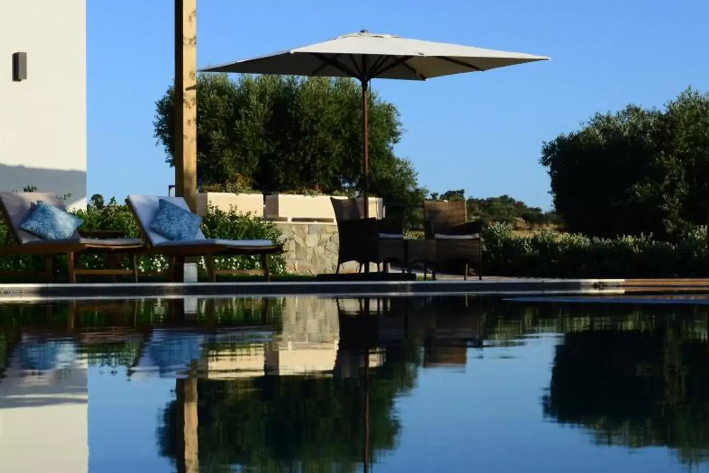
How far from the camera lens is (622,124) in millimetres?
45586

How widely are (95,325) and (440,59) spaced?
1141cm

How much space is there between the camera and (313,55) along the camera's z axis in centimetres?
1933

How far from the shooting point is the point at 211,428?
4.31 meters

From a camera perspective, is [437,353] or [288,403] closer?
[288,403]

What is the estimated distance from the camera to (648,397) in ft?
17.5

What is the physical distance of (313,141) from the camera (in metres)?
40.4

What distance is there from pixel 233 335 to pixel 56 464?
16.7 ft

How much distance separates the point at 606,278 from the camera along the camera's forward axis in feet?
74.8

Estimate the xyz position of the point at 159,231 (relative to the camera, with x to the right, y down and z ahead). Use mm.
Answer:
(-2177, -52, 16563)

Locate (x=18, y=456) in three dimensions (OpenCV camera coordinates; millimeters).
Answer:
(-844, 552, 3691)

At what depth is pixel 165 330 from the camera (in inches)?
366

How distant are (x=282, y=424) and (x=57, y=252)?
11.8 meters

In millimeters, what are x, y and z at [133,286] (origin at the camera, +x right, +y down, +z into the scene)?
(-2275, 507, 15206)

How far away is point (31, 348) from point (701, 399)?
12.2 feet

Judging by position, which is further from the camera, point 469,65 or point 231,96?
point 231,96

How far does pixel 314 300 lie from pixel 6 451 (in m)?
10.8

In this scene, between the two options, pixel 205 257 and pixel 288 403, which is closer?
pixel 288 403

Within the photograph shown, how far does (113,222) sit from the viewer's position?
19418 mm

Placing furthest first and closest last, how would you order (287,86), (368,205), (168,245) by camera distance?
1. (287,86)
2. (368,205)
3. (168,245)

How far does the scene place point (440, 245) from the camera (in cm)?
1919

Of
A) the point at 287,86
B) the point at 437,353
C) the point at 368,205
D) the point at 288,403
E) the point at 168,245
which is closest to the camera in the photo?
the point at 288,403

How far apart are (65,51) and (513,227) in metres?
22.8
